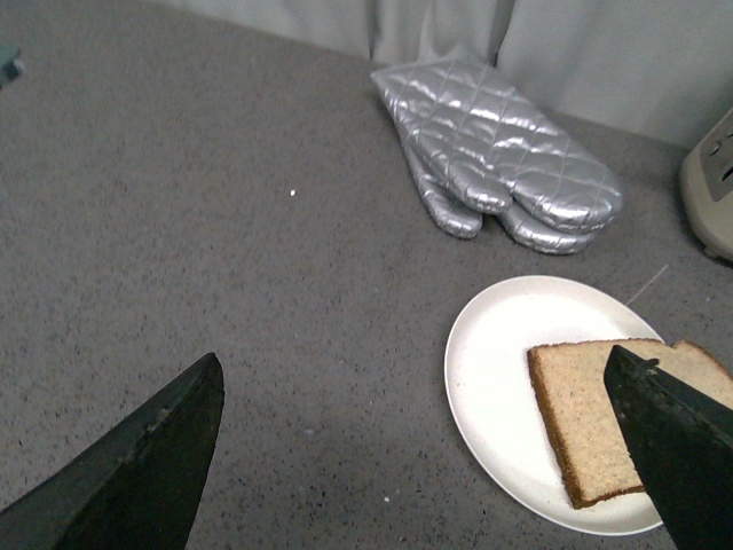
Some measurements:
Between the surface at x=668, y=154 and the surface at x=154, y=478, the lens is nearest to the surface at x=154, y=478.
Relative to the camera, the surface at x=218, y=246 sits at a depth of 37.9 cm.
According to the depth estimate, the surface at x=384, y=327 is 35.4 cm from the camera.
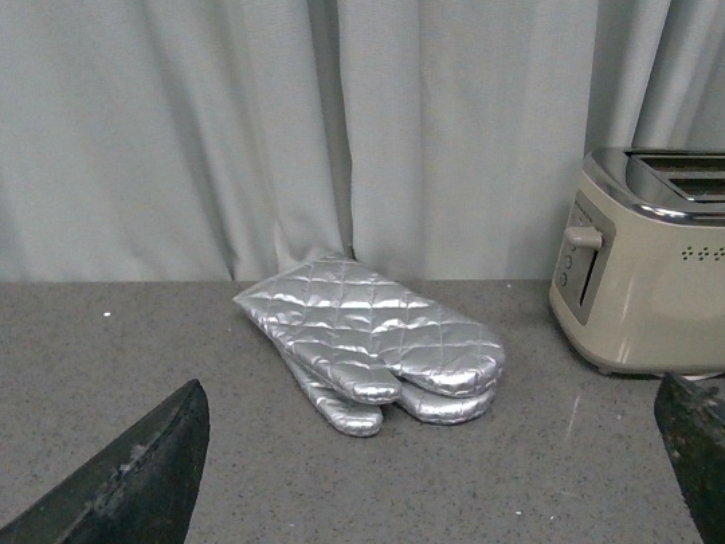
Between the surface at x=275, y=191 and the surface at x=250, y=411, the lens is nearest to the surface at x=250, y=411.
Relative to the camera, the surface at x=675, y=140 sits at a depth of 61.0 cm.
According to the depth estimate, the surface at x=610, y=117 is 59.7 cm from the camera.
